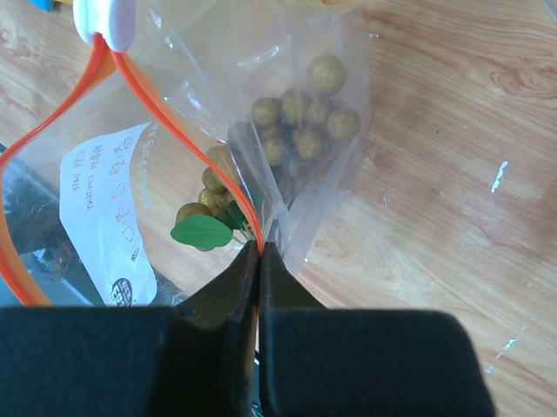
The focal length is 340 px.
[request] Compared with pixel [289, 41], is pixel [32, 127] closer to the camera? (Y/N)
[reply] N.
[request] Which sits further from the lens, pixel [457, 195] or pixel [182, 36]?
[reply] Between pixel [457, 195] and pixel [182, 36], the one that lies farther from the camera is pixel [182, 36].
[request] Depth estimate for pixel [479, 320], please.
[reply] From the viewpoint of this photo, pixel [479, 320] is 29.0 centimetres away.
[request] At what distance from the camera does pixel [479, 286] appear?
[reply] From the viewpoint of this photo, pixel [479, 286] is 28.6 centimetres away.
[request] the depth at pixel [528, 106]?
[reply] The camera is separated from pixel [528, 106] by 25.0 centimetres.
